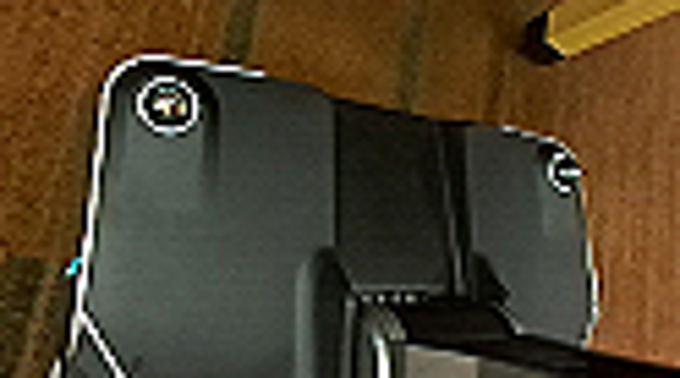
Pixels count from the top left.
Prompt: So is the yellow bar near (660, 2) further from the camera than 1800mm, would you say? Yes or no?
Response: No.

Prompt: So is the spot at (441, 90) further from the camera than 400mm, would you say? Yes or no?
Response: Yes.

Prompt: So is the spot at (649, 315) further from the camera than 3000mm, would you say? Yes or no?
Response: No.

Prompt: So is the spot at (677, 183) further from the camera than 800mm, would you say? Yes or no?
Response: Yes.

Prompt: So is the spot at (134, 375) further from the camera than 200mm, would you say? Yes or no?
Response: Yes.

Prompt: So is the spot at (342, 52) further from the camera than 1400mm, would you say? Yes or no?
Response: No.

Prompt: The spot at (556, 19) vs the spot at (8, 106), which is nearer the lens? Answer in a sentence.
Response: The spot at (556, 19) and the spot at (8, 106) differ in depth, and the closer of them is the spot at (8, 106).

